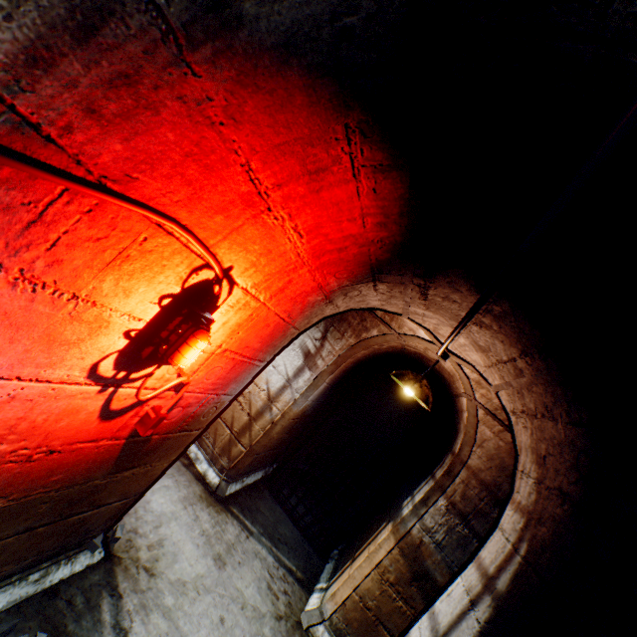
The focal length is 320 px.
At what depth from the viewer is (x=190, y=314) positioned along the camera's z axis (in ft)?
4.22

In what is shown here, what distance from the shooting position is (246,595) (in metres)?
3.13

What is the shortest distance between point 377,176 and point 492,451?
3325 mm

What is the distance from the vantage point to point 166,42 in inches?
24.9

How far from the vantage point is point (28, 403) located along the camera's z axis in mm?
1092

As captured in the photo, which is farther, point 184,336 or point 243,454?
point 243,454

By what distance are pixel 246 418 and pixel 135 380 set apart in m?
2.98

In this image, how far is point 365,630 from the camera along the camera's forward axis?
3.31 meters

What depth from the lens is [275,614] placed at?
321 cm

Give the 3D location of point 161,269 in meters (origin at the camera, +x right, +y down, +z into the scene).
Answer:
(-0.54, -0.17, 1.11)

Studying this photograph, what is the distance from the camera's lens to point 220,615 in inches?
109

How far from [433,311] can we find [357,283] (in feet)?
2.19

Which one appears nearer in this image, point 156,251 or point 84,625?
point 156,251

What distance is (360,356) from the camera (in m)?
4.41

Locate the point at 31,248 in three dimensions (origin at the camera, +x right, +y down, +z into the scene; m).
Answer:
(-0.71, -0.17, 0.79)

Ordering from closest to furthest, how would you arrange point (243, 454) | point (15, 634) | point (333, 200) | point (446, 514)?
point (333, 200), point (15, 634), point (446, 514), point (243, 454)

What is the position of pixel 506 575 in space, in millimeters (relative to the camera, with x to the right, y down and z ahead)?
(844, 1158, 1434)

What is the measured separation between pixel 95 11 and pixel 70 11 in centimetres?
4

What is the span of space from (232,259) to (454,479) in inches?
137

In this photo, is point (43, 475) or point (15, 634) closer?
point (43, 475)

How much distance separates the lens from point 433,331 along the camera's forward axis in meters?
2.80

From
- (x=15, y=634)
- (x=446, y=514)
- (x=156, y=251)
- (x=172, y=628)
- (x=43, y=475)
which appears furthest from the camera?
(x=446, y=514)

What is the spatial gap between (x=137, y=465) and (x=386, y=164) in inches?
85.2
